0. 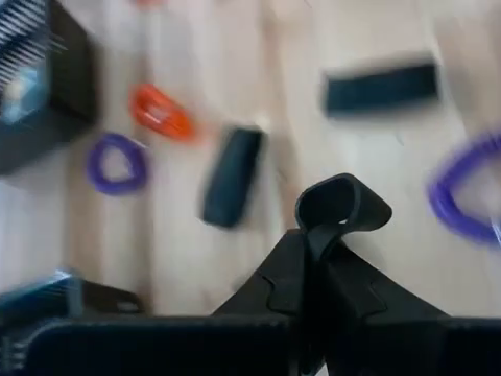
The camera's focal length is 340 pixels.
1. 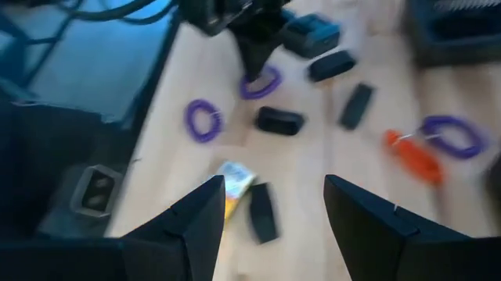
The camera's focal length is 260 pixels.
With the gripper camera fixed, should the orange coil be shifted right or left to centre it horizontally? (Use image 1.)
left
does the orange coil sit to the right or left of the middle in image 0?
left
